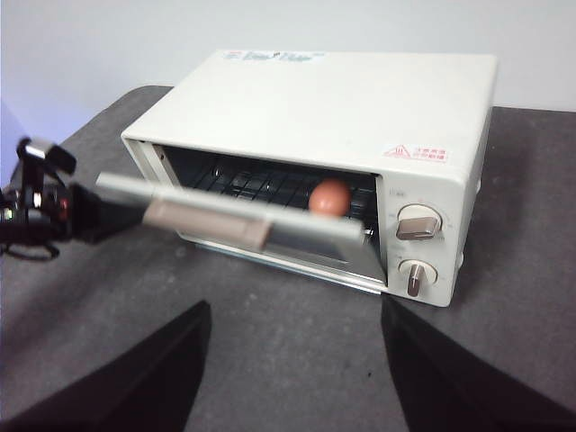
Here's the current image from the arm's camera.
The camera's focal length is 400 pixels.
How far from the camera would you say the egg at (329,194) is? I'd estimate 45.8 cm.
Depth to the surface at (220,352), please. It's roughly 46.0 cm from the lens.
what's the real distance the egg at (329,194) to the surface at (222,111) Straight line: 14.9 cm.
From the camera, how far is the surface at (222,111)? The camera is 43.7 cm from the surface at (222,111).
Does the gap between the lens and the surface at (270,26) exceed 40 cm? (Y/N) Y
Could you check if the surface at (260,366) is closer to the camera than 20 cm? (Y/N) N
